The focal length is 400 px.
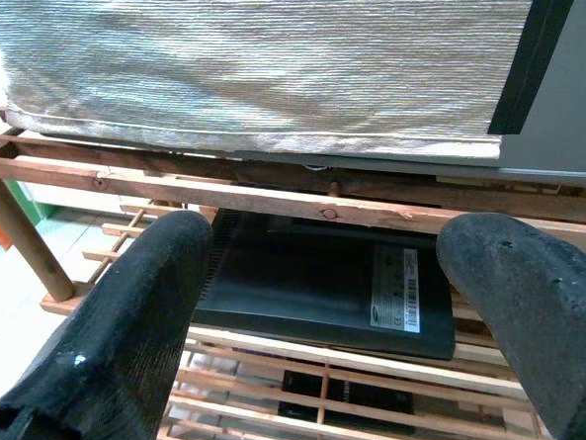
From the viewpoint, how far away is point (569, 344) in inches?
2.43

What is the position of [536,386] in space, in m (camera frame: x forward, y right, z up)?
(0.072, 0.045, -0.031)

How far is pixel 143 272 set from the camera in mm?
68

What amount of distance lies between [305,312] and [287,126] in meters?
0.211

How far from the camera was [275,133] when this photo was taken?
0.231 m

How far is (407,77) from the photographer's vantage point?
0.190m

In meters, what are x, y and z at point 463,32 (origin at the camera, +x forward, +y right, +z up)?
(0.168, 0.075, 0.083)

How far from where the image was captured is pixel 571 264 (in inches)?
2.58

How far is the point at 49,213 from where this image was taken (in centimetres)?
113.8

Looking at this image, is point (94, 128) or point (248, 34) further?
point (94, 128)

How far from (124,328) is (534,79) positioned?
201 millimetres

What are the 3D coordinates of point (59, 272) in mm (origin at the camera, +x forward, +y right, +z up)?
(425, -250, -56)

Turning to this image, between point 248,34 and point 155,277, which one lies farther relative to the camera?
point 248,34

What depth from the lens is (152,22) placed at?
19.4 cm

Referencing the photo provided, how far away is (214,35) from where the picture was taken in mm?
192

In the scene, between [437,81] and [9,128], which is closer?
[437,81]

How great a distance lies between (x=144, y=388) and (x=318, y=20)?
167 millimetres

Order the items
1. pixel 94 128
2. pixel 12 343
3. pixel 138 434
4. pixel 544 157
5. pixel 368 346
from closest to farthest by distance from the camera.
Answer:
pixel 138 434 → pixel 544 157 → pixel 94 128 → pixel 368 346 → pixel 12 343

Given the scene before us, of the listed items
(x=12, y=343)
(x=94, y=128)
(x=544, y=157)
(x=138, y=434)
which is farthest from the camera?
(x=12, y=343)

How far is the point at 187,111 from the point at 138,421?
7.81 inches

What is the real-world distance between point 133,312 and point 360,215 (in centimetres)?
21.2

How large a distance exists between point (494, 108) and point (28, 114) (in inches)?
11.42

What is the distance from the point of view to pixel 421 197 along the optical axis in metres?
0.260
